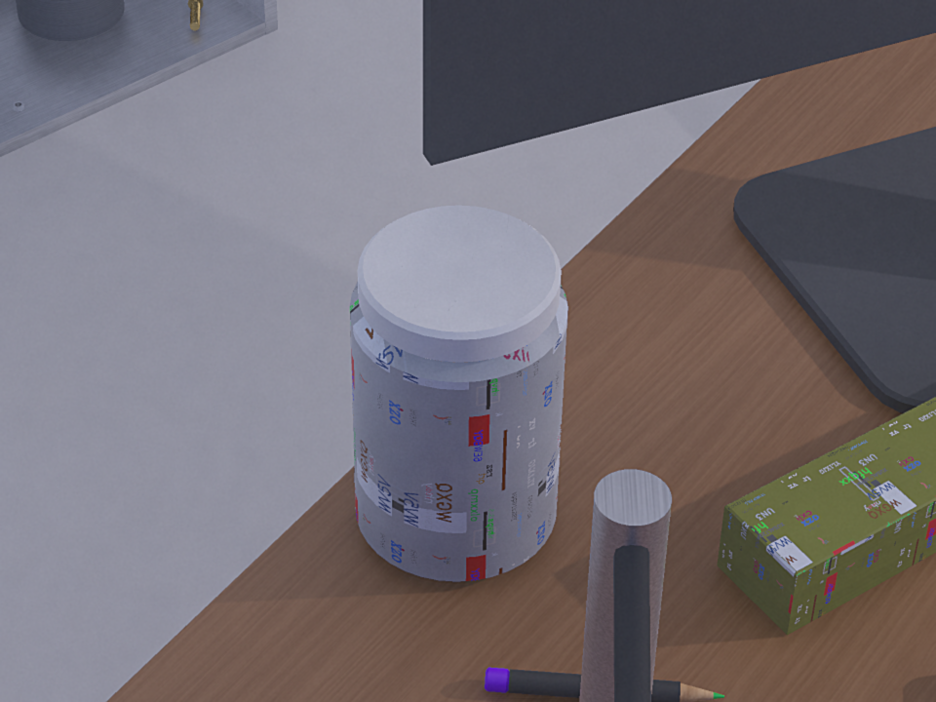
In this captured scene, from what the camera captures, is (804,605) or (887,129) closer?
(804,605)

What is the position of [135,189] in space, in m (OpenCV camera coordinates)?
(-0.310, -0.150, 2.196)

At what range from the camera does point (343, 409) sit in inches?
78.22

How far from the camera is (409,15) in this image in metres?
2.408

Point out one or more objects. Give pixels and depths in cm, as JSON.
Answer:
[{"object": "pen", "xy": [572, 682], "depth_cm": 89.4}]

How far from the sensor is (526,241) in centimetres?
88.7

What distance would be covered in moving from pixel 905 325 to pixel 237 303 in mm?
1114

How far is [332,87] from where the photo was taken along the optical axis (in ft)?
7.600

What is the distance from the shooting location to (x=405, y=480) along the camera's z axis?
902 millimetres

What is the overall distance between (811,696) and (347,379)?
1.141 metres

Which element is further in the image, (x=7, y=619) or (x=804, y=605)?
(x=7, y=619)

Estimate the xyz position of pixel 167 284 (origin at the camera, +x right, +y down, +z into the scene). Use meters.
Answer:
(-0.268, -0.059, 2.100)

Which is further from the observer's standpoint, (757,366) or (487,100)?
(757,366)

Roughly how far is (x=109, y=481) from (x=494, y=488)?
1.065m

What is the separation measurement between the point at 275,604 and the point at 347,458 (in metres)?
1.012

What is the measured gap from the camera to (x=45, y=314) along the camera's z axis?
2.069 metres

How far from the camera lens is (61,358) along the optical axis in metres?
2.028

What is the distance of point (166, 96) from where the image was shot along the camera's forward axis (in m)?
2.303
